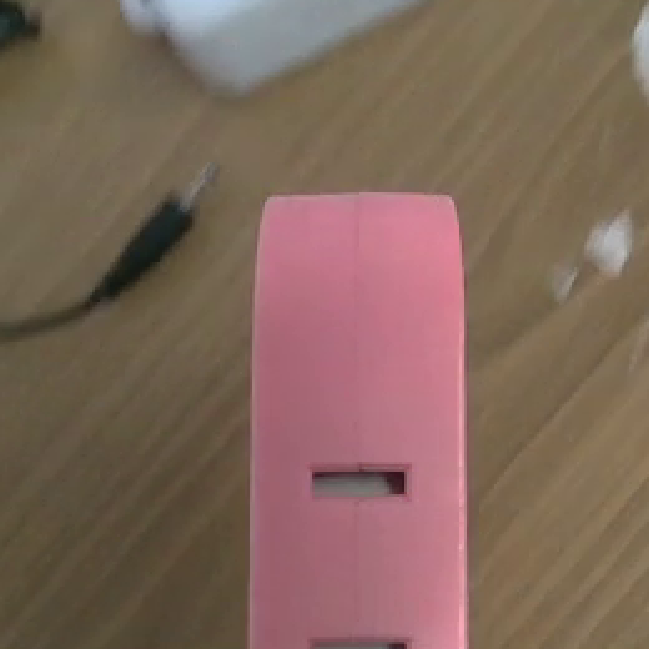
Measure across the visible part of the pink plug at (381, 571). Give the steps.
Actual size ≈ 1.6 cm
Endpoints: (250, 571), (468, 571)
Size in pixels = 468 - 250 = 218 px
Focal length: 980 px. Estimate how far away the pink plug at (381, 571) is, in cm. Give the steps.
Distance from the camera = focal length · actual size / size in pixels = 980 · 1.6 / 218 = 7.2 cm
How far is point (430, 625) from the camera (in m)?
0.072
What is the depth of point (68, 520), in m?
0.205
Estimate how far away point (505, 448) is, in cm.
18.5
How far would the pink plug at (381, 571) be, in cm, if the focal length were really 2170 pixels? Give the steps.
Distance from the camera = focal length · actual size / size in pixels = 2170 · 1.6 / 218 = 15.9 cm
